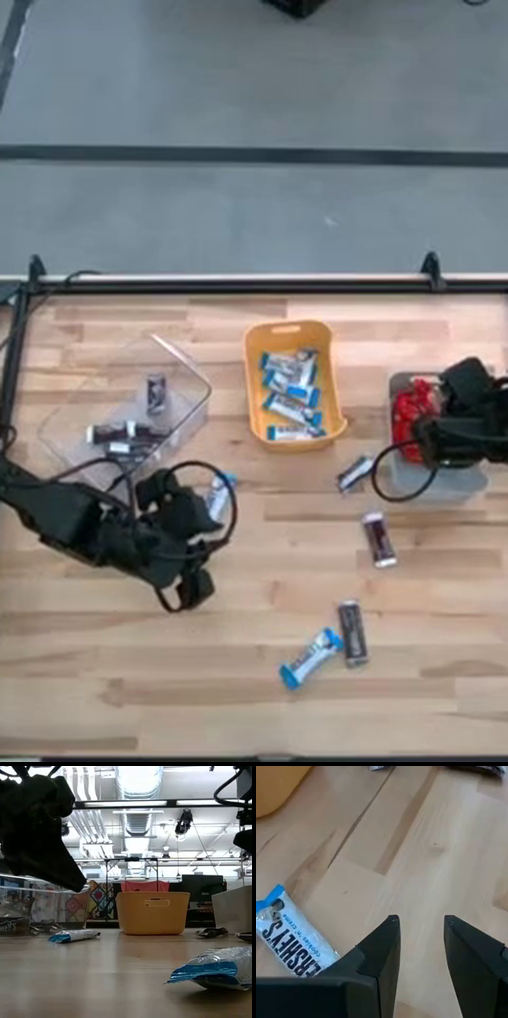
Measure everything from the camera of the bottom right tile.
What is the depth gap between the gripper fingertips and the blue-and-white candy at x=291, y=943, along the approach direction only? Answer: The forward distance from the fingertips along the approach axis to the blue-and-white candy at x=291, y=943 is 3.6 cm.
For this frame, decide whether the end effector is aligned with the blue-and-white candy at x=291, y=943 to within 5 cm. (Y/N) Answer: N
